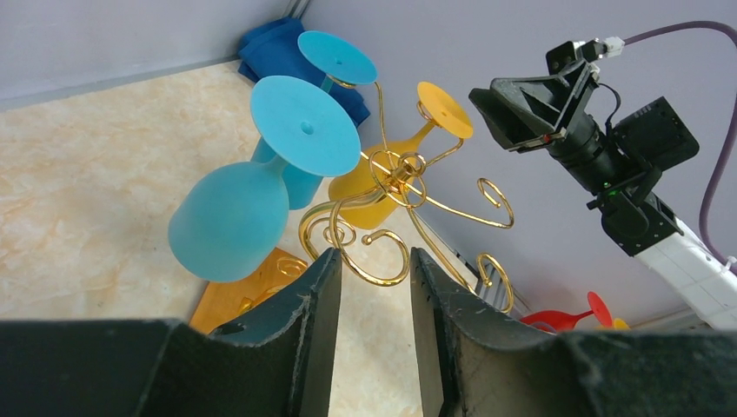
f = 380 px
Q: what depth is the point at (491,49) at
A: 71.0 cm
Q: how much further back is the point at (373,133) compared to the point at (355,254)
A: 23.0 cm
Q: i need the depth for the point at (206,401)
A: 4.0 cm
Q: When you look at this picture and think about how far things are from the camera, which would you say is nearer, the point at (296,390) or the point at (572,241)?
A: The point at (296,390)
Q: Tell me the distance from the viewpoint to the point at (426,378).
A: 9.7 cm
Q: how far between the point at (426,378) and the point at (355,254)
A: 58.2 cm
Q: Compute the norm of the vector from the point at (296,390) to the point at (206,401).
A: 2.9 cm
